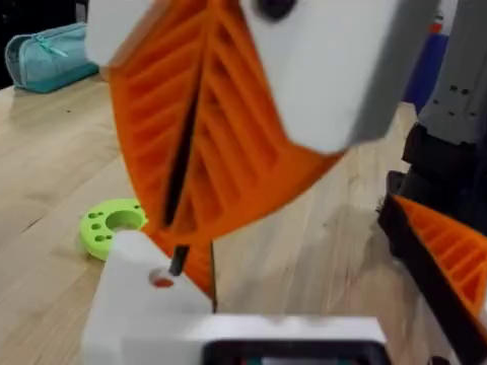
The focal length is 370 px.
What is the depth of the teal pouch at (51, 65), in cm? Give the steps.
Real size ≈ 10.3 cm
Opposite edges: (42, 32), (58, 88)
Size in pixels = √((58 - 42)² + (88 - 32)²) = 58 px
Depth = focal length × real size / size in pixels = 370 × 10.3 / 58 = 65.7 cm
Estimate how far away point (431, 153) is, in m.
0.374
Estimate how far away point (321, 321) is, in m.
0.086
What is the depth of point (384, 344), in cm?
8.4
